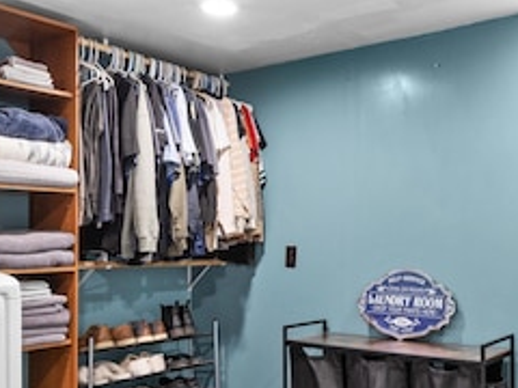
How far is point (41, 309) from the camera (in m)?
3.05
